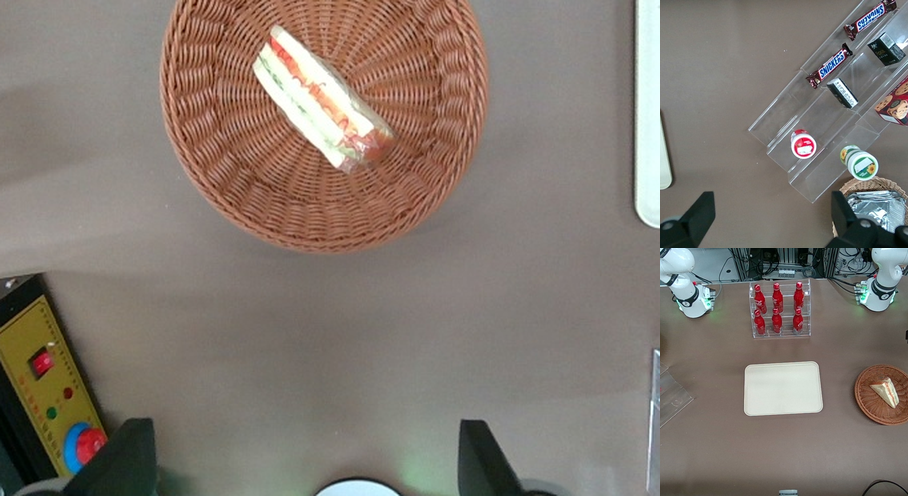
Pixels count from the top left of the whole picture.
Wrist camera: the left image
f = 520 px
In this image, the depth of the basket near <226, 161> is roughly 52.9 centimetres.
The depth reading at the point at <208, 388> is 66.3 centimetres.
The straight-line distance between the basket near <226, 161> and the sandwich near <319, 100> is 14.5 centimetres.
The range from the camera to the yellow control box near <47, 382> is 58.9 centimetres.
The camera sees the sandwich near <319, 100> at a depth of 42.6 centimetres.
